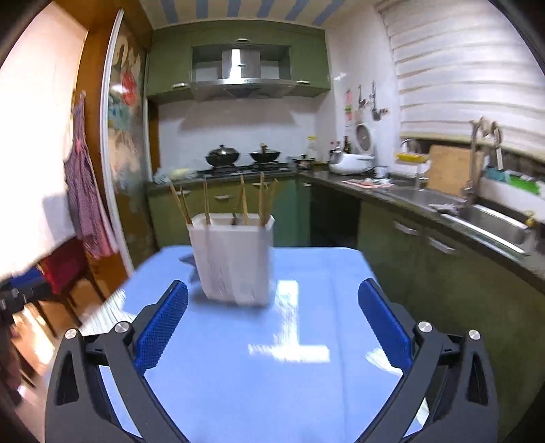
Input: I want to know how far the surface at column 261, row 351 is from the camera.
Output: 27.0 cm
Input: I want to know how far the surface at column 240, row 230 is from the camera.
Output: 31.5 cm
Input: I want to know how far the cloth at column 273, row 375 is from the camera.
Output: 22.9 cm
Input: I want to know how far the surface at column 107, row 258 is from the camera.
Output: 104.2 cm
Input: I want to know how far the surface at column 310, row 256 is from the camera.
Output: 54.1 cm
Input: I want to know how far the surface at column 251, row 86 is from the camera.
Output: 156.6 cm
